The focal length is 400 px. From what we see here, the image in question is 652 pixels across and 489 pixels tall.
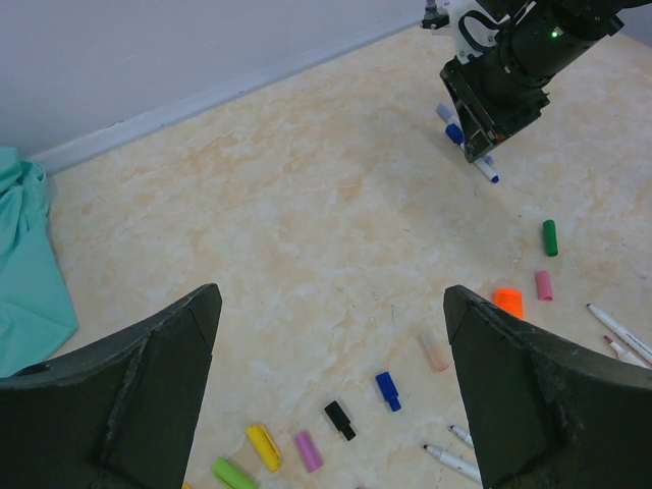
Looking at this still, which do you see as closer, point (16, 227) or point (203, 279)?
point (203, 279)

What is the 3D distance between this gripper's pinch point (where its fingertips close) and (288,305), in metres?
0.274

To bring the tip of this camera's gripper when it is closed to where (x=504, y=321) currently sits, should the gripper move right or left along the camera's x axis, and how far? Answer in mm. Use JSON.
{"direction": "right", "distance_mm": 45}

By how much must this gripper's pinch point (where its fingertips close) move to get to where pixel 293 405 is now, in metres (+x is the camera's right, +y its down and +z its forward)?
(-0.035, 0.127, 0.212)

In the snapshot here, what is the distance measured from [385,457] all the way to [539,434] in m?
0.290

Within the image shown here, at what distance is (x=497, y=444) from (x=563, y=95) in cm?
61.0

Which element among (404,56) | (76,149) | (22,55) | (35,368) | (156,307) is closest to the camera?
(35,368)

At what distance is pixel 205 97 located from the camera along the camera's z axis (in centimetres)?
61.7

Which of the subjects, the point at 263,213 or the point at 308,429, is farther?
the point at 263,213

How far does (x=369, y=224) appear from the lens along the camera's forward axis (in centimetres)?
46.6

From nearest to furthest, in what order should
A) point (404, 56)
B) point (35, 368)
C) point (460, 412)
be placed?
point (35, 368) < point (460, 412) < point (404, 56)

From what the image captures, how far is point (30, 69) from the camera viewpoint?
48.5cm

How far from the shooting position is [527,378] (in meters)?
0.085

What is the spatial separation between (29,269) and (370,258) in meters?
0.379

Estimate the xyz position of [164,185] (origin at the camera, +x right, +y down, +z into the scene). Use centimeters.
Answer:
(-21.9, -7.8, 52.1)

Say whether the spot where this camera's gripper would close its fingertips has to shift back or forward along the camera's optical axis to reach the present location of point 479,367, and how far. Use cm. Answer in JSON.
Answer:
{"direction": "back", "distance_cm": 3.7}

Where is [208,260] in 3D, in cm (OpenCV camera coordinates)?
(-14.0, 1.7, 45.3)

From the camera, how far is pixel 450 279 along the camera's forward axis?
0.420 metres

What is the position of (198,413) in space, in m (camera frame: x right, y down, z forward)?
(-0.042, 0.053, 0.125)

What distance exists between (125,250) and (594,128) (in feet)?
2.031

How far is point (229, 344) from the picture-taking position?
1.302 ft

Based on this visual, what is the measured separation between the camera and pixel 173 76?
0.581 meters

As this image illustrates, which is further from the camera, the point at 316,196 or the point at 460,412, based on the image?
the point at 316,196

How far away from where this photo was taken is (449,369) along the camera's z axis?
36.9 centimetres

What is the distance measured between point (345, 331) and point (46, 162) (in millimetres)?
491

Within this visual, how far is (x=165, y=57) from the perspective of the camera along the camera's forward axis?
1.820ft

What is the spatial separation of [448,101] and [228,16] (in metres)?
0.336
